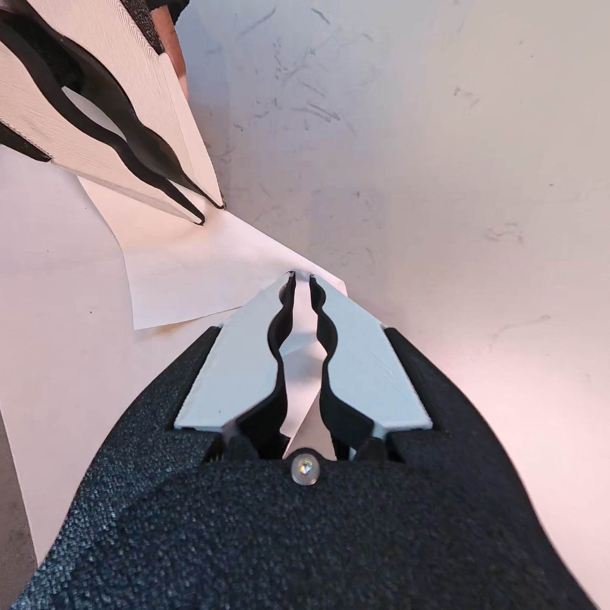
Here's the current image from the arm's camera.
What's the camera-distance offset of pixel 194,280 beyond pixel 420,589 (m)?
0.117
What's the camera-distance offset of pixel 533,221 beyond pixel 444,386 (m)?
0.083
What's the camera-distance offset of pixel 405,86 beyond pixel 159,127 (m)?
0.045
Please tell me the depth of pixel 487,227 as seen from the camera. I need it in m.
0.156
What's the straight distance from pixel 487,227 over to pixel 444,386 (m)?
0.130
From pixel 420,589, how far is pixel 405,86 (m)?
0.216
